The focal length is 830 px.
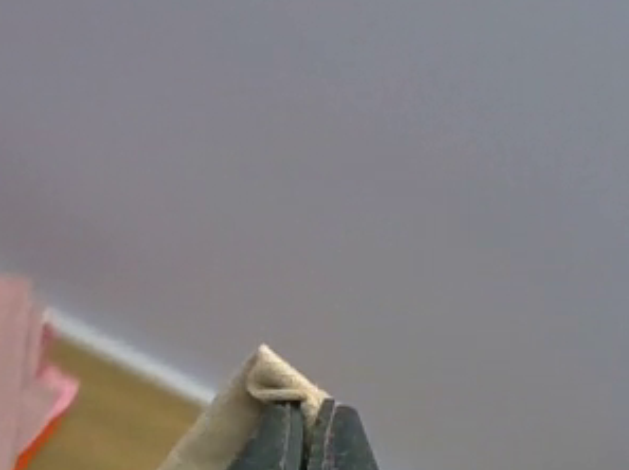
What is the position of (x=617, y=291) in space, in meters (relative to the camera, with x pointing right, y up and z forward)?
(0.278, -0.052, 0.748)

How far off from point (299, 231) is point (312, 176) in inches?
2.40

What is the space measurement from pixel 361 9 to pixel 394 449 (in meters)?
0.510

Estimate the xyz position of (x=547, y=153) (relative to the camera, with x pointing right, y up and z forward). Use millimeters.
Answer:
(188, 65, 671)

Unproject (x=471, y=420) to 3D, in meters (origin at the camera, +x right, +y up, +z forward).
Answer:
(0.170, -0.201, 0.878)

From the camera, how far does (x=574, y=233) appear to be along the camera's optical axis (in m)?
0.716

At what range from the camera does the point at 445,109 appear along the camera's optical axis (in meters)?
0.657

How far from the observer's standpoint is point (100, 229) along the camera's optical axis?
771 mm

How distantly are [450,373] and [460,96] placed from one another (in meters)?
0.312

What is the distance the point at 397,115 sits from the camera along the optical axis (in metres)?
0.666

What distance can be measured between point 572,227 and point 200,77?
33.5 centimetres

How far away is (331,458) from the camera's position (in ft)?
0.359

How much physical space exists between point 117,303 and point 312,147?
273mm

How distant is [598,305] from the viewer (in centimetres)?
76.1

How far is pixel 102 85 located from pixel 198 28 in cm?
9.7

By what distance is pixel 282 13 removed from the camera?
626mm

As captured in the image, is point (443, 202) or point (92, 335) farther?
point (92, 335)

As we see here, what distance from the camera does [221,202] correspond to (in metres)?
0.737

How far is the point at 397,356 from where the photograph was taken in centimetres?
82.9

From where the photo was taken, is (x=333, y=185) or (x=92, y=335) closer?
(x=333, y=185)
